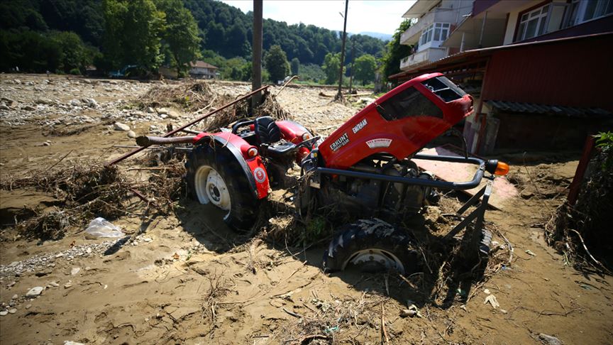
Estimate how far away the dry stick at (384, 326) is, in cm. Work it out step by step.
Endpoints: (383, 304), (385, 344)
Real size ~ 27.6 cm
Size in pixels = sqrt((385 - 383)**2 + (344 - 304)**2) = 40 px
Focal length ~ 290 px
Distance = focal length * real size / size in pixels = 290 * 27.6 / 40 = 200.1 cm
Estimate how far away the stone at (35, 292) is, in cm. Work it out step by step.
Endpoints: (26, 293), (44, 289)
Real size ~ 19.2 cm
Size in pixels = sqrt((44 - 26)**2 + (293 - 289)**2) = 18 px
Distance = focal length * real size / size in pixels = 290 * 19.2 / 18 = 309.3 cm
